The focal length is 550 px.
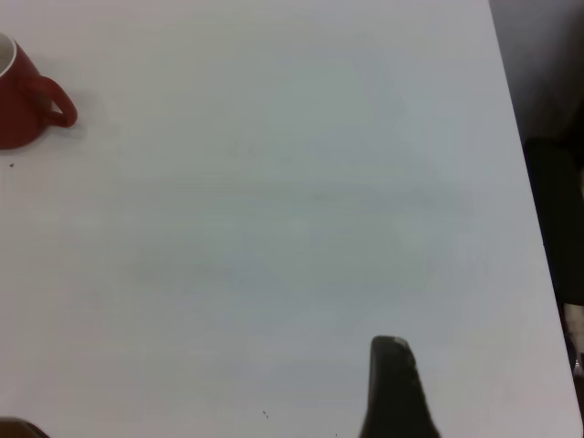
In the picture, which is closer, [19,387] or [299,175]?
[19,387]

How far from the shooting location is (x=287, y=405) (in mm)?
452

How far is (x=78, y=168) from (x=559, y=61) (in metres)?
0.901

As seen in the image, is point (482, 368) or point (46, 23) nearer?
point (482, 368)

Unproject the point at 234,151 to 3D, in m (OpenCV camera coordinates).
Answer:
(-0.054, -0.075, 0.576)

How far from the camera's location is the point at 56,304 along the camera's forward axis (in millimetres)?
495

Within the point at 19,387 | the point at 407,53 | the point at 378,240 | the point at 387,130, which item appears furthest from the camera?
the point at 407,53

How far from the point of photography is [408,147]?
0.578 m

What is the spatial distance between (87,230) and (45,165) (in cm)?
9.4

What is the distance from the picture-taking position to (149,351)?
1.554ft

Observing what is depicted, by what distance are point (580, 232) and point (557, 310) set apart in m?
0.527

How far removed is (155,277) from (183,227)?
0.185 ft

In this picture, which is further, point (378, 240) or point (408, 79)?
point (408, 79)

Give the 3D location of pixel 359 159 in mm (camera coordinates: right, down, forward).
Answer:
(74, -67, 571)

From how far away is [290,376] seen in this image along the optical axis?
0.463 metres

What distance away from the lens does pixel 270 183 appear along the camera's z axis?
557 millimetres

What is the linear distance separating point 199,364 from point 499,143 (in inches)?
14.70

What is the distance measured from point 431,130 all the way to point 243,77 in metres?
0.216

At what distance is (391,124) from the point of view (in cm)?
59.3

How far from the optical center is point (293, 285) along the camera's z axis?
50.3 centimetres

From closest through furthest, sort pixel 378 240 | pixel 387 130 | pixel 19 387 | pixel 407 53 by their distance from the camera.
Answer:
1. pixel 19 387
2. pixel 378 240
3. pixel 387 130
4. pixel 407 53

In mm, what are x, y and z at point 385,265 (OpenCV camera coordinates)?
(91, 39, 512)

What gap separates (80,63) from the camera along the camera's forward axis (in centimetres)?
63.7
